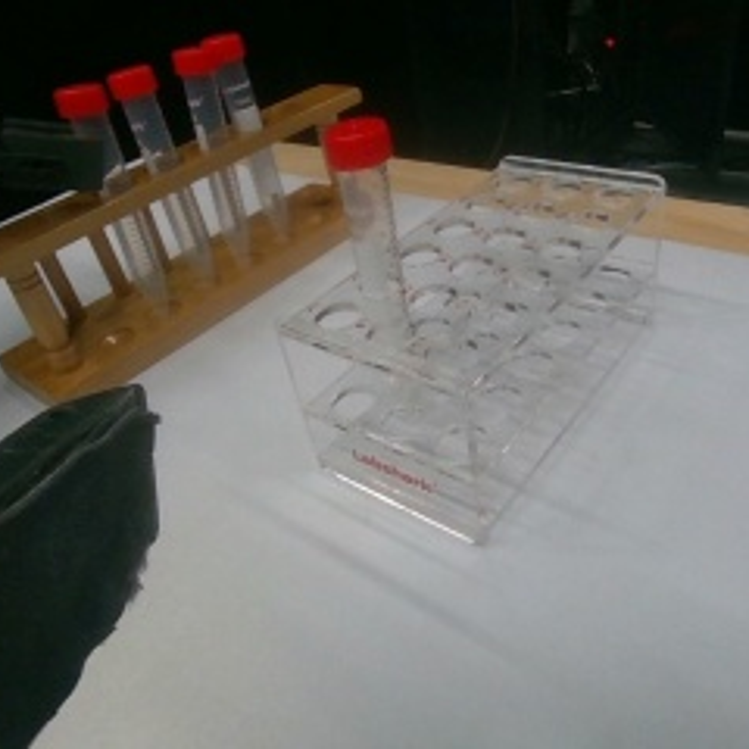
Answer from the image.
[request] How far does the wooden tube rack seen at x=104, y=338 lie from the point of view of this shot?
1) 35.6 cm 2) 63.0 cm
[reply] 1) 35.6 cm
[request] Let's figure out how wide the red cap seen at x=357, y=138 is.
1) 2.1 cm 2) 4.4 cm
[reply] 1) 2.1 cm
[request] What depth would a depth sensor at the camera report for the red cap seen at x=357, y=138?
1) 21.1 cm 2) 34.1 cm
[reply] 1) 21.1 cm
